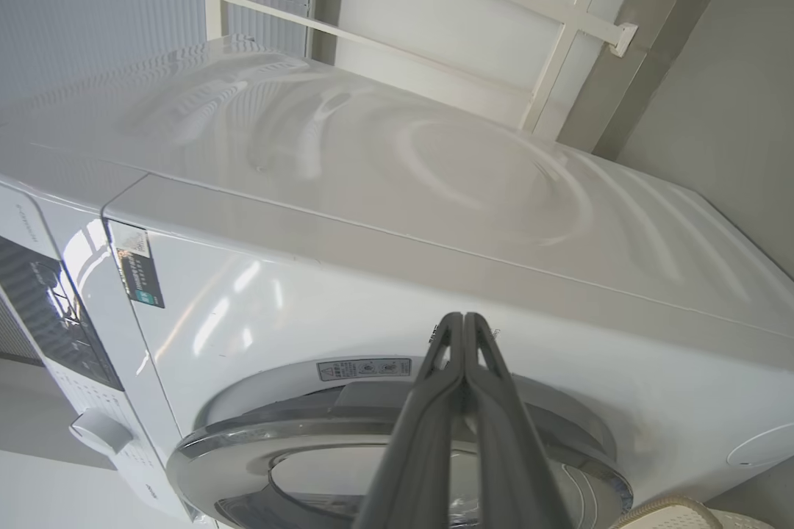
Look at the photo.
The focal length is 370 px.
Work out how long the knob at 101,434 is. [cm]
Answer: I'd guess 5.3 cm.
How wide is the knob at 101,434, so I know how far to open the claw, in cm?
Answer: About 3.5 cm.
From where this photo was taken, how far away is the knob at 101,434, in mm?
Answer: Somewhere near 349 mm.
